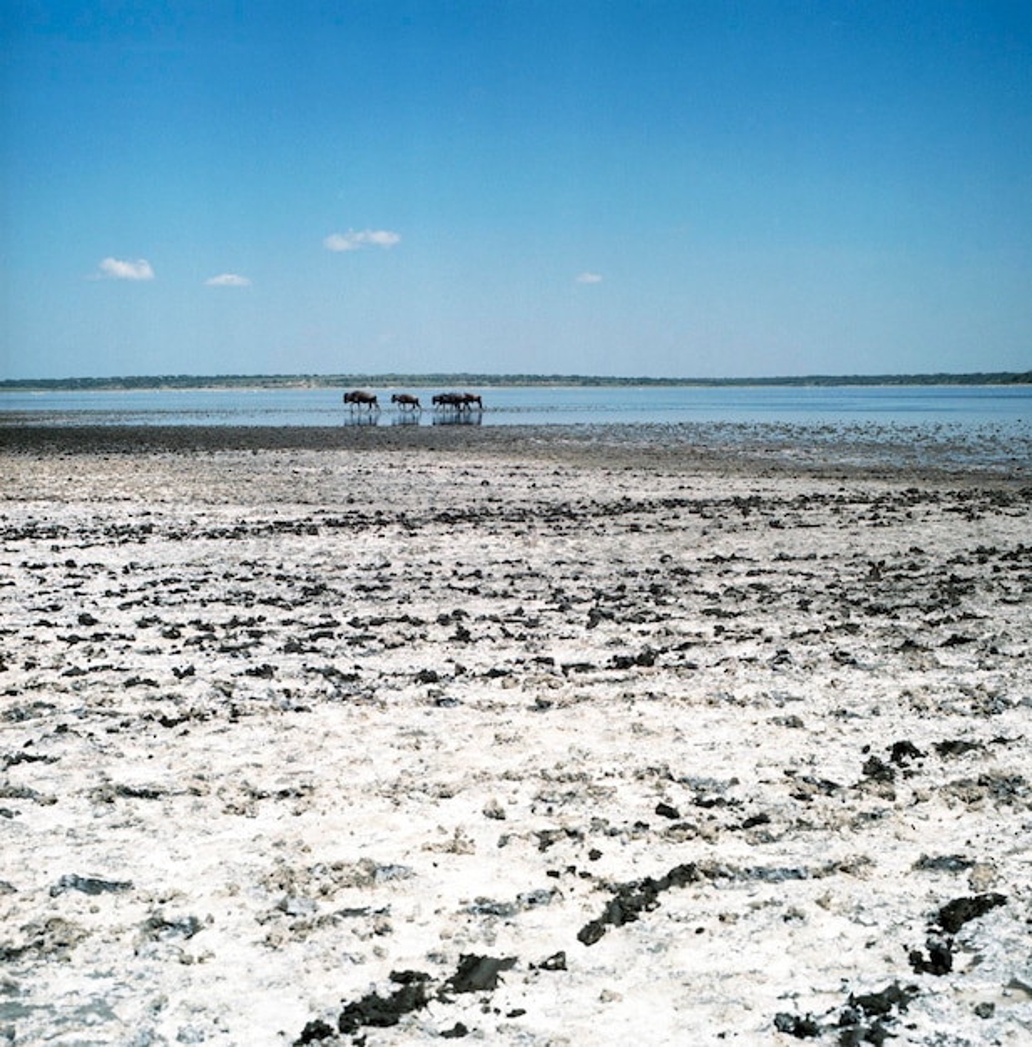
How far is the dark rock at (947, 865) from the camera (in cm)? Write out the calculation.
Edges: (913, 864), (975, 864)
Real size ≈ 30.1 cm
Size in pixels = 975 − 913 = 62 px
Focal length ≈ 1140 px
Distance from the camera = focal length × real size ÷ size in pixels = 1140 × 30.1 ÷ 62 = 553.5 cm
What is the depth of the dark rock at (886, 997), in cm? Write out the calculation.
Edges: (851, 1007), (917, 988)
Real size ≈ 25.8 cm
Size in pixels = √((917 − 851)² + (1007 − 988)²) = 69 px
Distance from the camera = focal length × real size ÷ size in pixels = 1140 × 25.8 ÷ 69 = 426.3 cm
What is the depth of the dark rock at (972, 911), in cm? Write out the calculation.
Edges: (939, 929), (998, 893)
Real size ≈ 30.3 cm
Size in pixels = √((998 − 939)² + (929 − 893)²) = 69 px
Distance from the camera = focal length × real size ÷ size in pixels = 1140 × 30.3 ÷ 69 = 500.6 cm
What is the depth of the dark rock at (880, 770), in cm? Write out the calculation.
Edges: (862, 770), (895, 770)
Real size ≈ 19.9 cm
Size in pixels = 895 − 862 = 33 px
Distance from the camera = focal length × real size ÷ size in pixels = 1140 × 19.9 ÷ 33 = 687.5 cm
